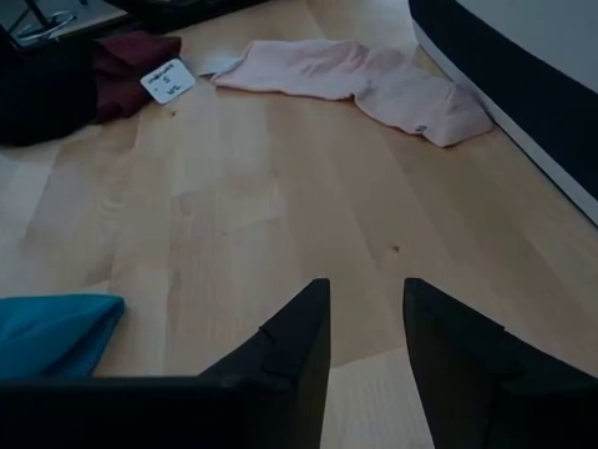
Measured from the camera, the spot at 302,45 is 43cm away.
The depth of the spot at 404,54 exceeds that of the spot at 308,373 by 33cm.
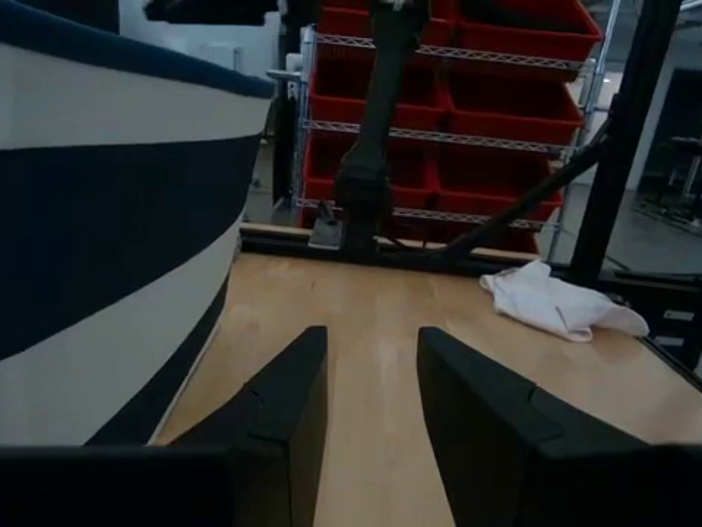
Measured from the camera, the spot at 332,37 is 204cm away.
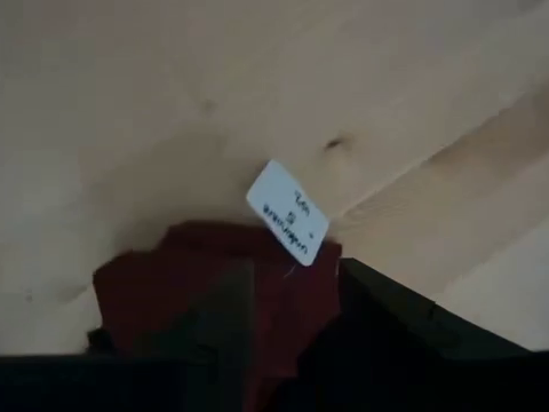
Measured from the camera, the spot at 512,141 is 23cm away.
